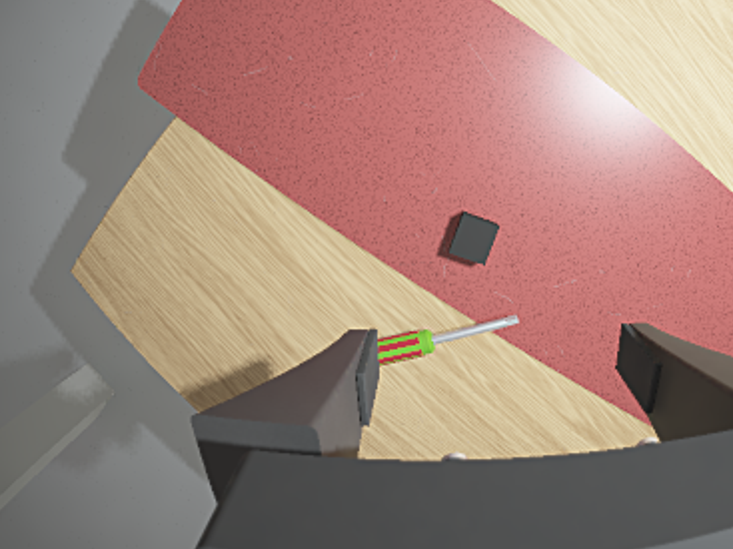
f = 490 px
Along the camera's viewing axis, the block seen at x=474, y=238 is 36.8 centimeters out.
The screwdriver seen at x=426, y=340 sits 39.4 centimeters from the camera.
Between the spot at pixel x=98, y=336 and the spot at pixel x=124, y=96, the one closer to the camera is the spot at pixel x=124, y=96.
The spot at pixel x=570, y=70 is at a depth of 33.4 centimeters.
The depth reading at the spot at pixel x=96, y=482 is 154.9 centimeters.
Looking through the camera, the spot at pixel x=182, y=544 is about 156.2 centimeters away.
